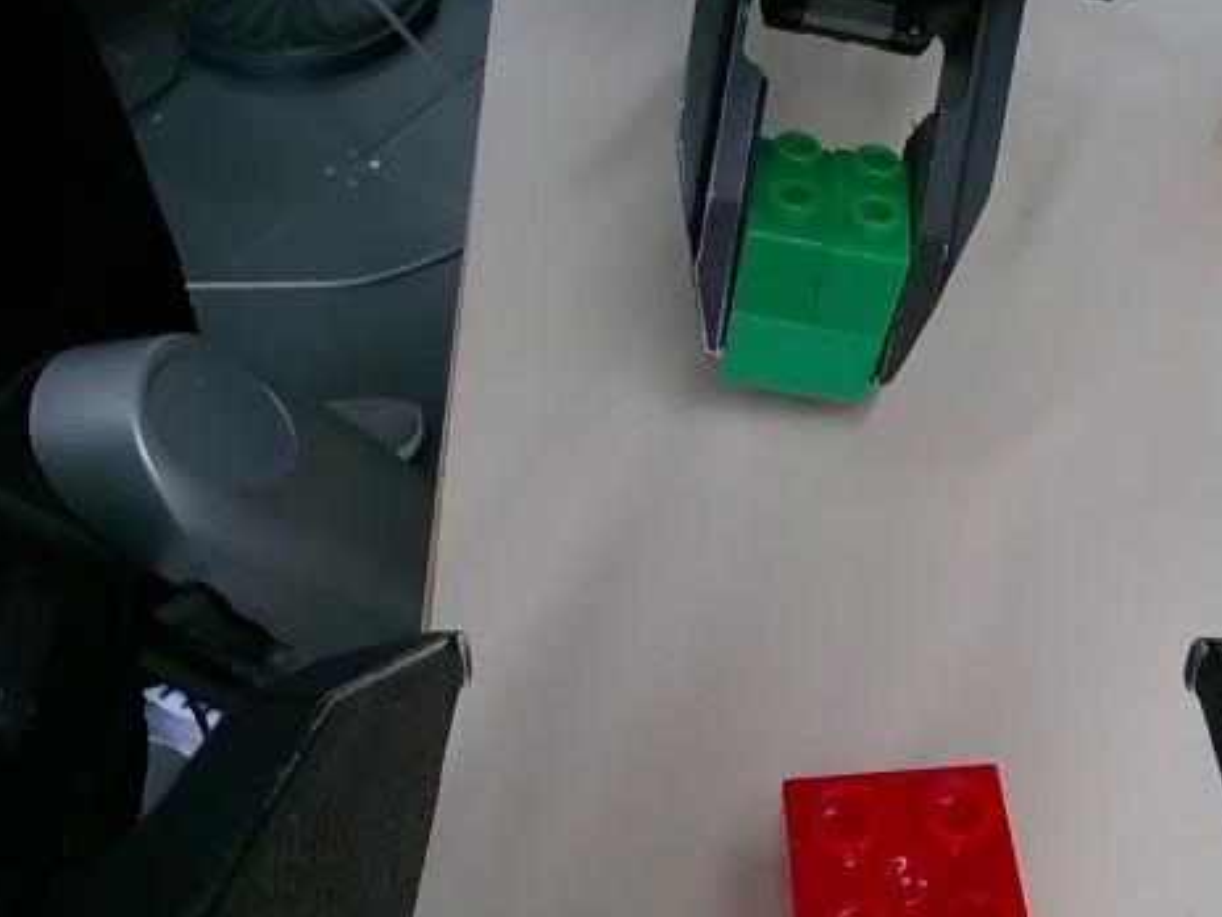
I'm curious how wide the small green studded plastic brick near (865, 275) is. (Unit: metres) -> ~0.014 metres
